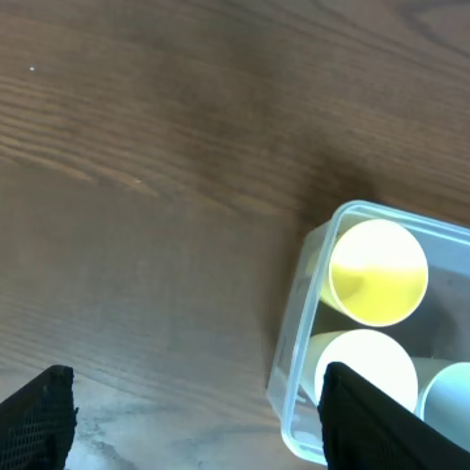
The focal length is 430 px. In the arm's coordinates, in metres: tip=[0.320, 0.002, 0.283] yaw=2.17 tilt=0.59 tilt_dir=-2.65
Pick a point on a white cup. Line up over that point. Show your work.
White cup: at (462, 402)
Going straight down, the gripper lands at: (161, 315)
Gap right in the image ≈ 0.236 m
Gap up in the image ≈ -0.063 m
Image right, in the arm's axes = (cos(yaw), sin(yaw)) = (cos(2.17), sin(2.17)) = (-0.564, 0.826)
Image up, in the arm's axes = (-sin(yaw), cos(yaw)) = (-0.826, -0.564)
Move = gap right * image right + gap up * image up = 0.236 * (-0.564, 0.826) + (-0.063) * (-0.826, -0.564) = (-0.081, 0.230) m
New position = tip + move = (0.320, 0.002) + (-0.081, 0.230) = (0.239, 0.232) m
Length of the move = sqrt((-0.081)^2 + 0.230^2) = 0.244 m
Lined up before the move (within 0.02 m)? 0.244 >= 0.02, so no
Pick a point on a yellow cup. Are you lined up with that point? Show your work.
Yellow cup: at (377, 268)
Going straight down, the gripper lands at: (161, 315)
Gap right in the image ≈ 0.166 m
Gap up in the image ≈ 0.042 m
Image right, in the arm's axes = (cos(yaw), sin(yaw)) = (cos(2.17), sin(2.17)) = (-0.564, 0.826)
Image up, in the arm's axes = (-sin(yaw), cos(yaw)) = (-0.826, -0.564)
Move = gap right * image right + gap up * image up = 0.166 * (-0.564, 0.826) + 0.042 * (-0.826, -0.564) = (-0.128, 0.113) m
New position = tip + move = (0.320, 0.002) + (-0.128, 0.113) = (0.192, 0.115) m
Length of the move = sqrt((-0.128)^2 + 0.113^2) = 0.171 m
Lined up (within 0.02 m)? 0.171 >= 0.02, so no
